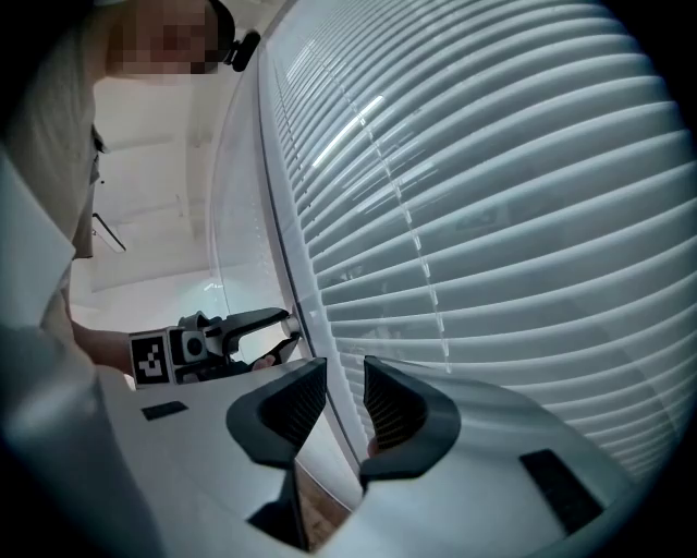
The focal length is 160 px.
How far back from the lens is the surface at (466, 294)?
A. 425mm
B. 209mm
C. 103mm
C
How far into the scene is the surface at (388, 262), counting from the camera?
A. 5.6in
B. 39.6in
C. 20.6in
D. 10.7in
A
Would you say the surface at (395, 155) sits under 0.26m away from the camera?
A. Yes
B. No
A
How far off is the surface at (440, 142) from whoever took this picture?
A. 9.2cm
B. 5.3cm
A
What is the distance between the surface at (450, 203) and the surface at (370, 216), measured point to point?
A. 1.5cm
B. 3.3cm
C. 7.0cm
C
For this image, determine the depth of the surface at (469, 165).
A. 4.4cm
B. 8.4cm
B
